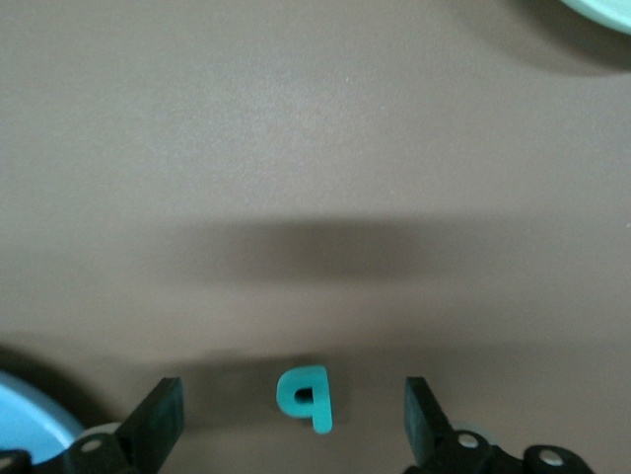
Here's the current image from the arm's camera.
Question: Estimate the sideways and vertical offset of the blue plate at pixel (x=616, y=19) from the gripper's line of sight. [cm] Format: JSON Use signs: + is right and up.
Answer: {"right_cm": 12.1, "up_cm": 14.6}

